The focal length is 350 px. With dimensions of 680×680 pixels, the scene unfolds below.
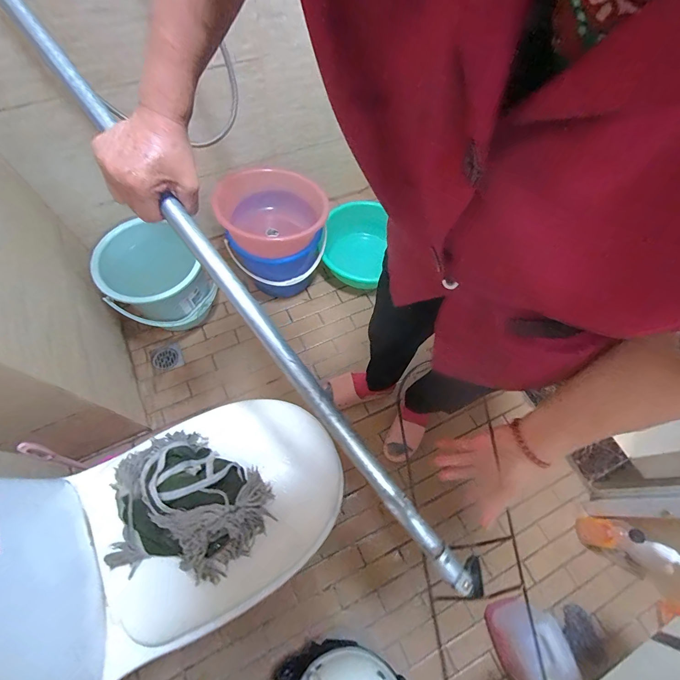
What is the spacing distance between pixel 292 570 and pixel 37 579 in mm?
413

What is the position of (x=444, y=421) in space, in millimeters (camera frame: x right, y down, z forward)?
(331, 257, 1105)

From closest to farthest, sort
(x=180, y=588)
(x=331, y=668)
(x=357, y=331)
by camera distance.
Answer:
1. (x=180, y=588)
2. (x=331, y=668)
3. (x=357, y=331)

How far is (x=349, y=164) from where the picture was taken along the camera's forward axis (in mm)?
1452

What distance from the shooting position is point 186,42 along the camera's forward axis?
13.06 inches

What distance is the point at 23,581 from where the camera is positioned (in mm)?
560

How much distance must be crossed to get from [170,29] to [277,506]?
654mm

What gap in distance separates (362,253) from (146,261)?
0.765m

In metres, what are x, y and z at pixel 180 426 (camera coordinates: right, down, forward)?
(-0.298, 0.161, 0.654)

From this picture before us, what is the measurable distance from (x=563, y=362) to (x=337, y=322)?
929mm

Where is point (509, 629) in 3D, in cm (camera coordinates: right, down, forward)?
(38.9, 66.6, 80.3)

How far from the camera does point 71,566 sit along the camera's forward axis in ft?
1.995

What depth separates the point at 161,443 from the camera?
584mm

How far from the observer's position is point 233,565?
0.574 metres

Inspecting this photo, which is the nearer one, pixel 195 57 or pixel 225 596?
pixel 195 57

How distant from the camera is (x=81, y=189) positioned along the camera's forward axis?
0.938 m

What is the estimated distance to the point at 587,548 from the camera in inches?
39.47

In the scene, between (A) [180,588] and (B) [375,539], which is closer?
(A) [180,588]

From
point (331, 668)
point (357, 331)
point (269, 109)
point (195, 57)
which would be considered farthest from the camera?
point (357, 331)

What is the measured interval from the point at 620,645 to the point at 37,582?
1.270 metres

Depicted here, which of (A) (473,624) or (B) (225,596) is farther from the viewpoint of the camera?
(A) (473,624)

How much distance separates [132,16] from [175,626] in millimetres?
1122

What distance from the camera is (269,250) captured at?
46.33 inches
